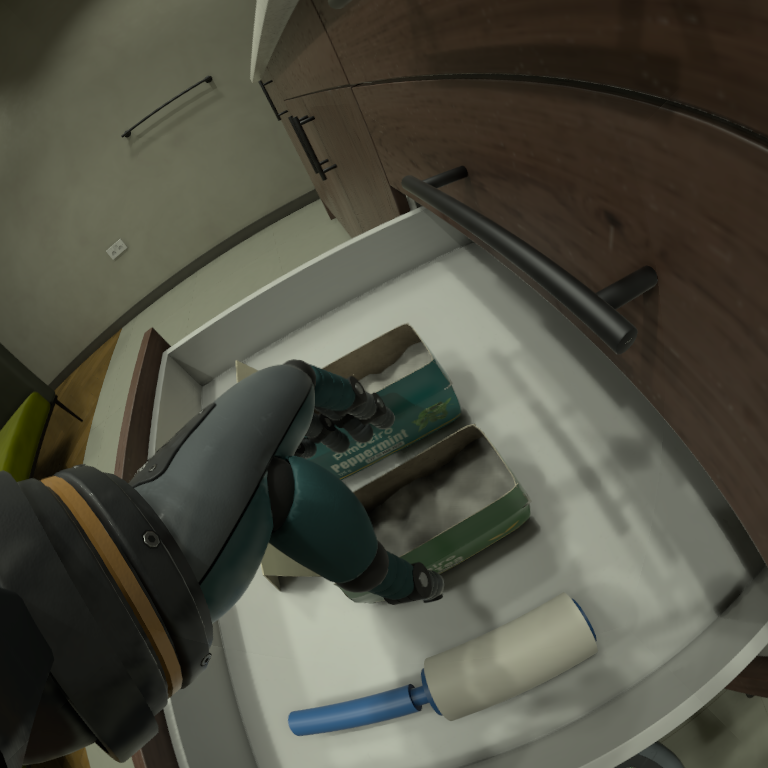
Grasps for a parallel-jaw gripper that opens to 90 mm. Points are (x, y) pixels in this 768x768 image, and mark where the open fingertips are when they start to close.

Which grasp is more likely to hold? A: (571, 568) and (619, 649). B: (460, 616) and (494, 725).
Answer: B

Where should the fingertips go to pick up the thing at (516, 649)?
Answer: [[485, 616], [527, 701]]

